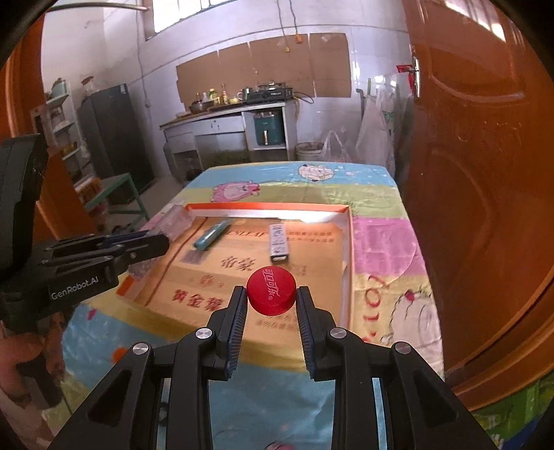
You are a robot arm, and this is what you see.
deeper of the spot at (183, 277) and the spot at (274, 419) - the spot at (183, 277)
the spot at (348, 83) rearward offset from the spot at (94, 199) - 502 mm
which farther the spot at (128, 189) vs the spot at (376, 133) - the spot at (128, 189)
